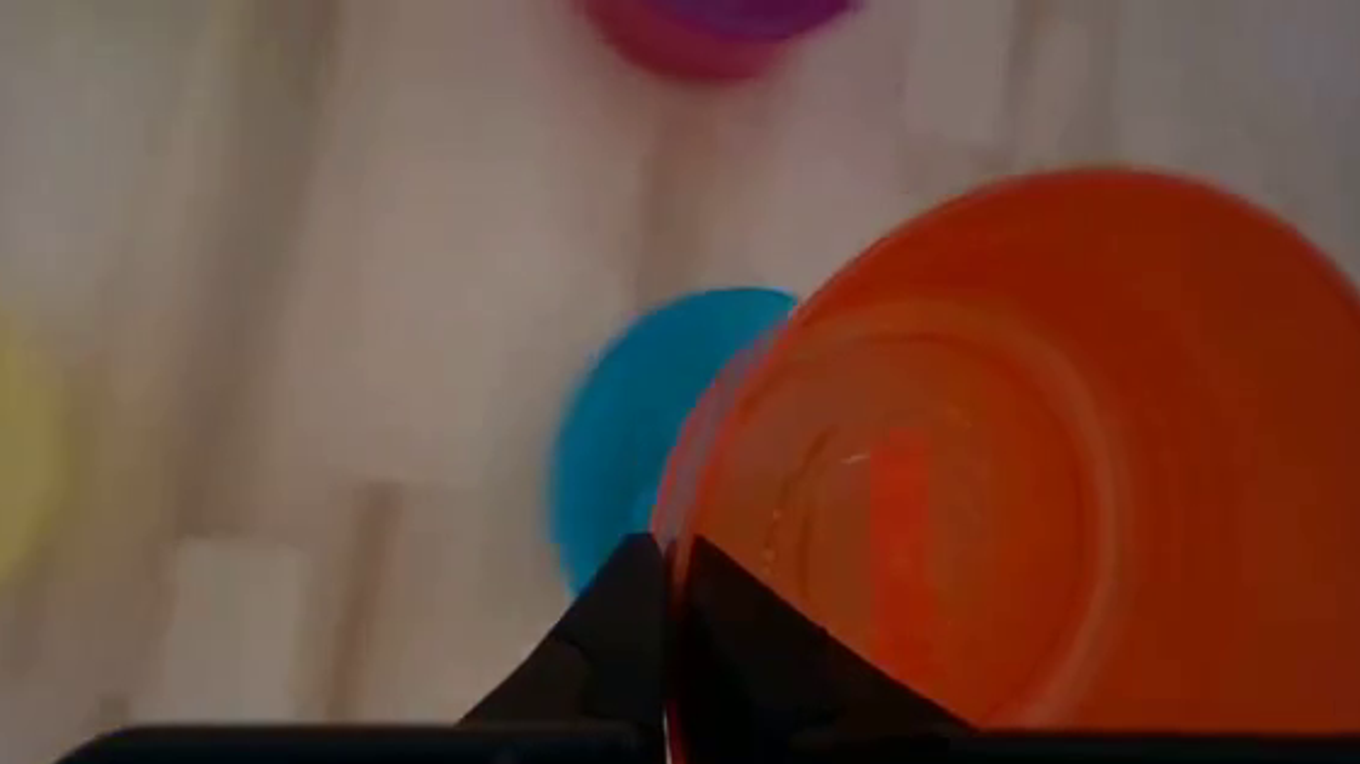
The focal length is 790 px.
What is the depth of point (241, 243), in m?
0.24
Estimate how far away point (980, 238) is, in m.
0.12
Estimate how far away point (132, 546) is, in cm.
23.0
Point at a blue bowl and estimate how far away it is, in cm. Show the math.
Pixel: (650, 377)
Endpoints: (554, 542), (724, 289)
Span in pixels = √((724 − 554)² + (542 − 289)²) = 305 px
Physical span ≈ 9.9 cm
Distance from the camera = focal length × physical span / span in pixels = 790 × 9.9 / 305 = 25.6 cm
